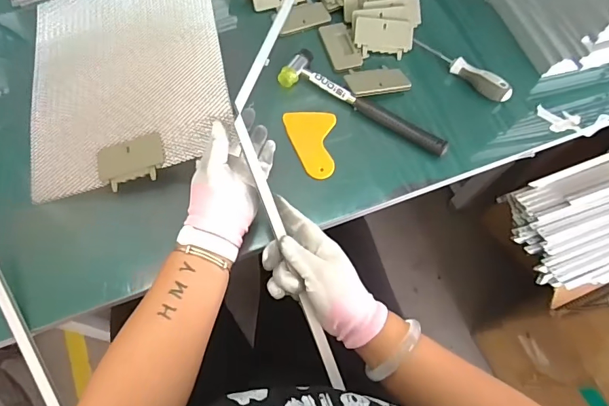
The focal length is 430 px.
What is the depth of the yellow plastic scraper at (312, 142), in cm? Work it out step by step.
Edge pixels: (316, 111), (316, 180)
Actual span across the line of sight ≈ 9.2 cm
Span in pixels = 180 - 111 = 69 px
Depth = focal length · actual span / span in pixels = 430 · 9.2 / 69 = 57.3 cm
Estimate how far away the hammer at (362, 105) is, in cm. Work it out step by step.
Edge pixels: (282, 68), (447, 143)
Actual span across the line of sight ≈ 24.6 cm
Span in pixels = √((447 - 282)² + (143 - 68)²) = 181 px
Depth = focal length · actual span / span in pixels = 430 · 24.6 / 181 = 58.4 cm
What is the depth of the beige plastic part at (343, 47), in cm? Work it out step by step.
Edge pixels: (331, 24), (350, 70)
Actual span across the line of sight ≈ 7.4 cm
Span in pixels = √((350 - 331)² + (70 - 24)²) = 50 px
Depth = focal length · actual span / span in pixels = 430 · 7.4 / 50 = 63.6 cm
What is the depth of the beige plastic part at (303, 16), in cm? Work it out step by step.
Edge pixels: (280, 31), (331, 17)
Actual span across the line of sight ≈ 8.1 cm
Span in pixels = √((331 - 280)² + (31 - 17)²) = 53 px
Depth = focal length · actual span / span in pixels = 430 · 8.1 / 53 = 65.7 cm
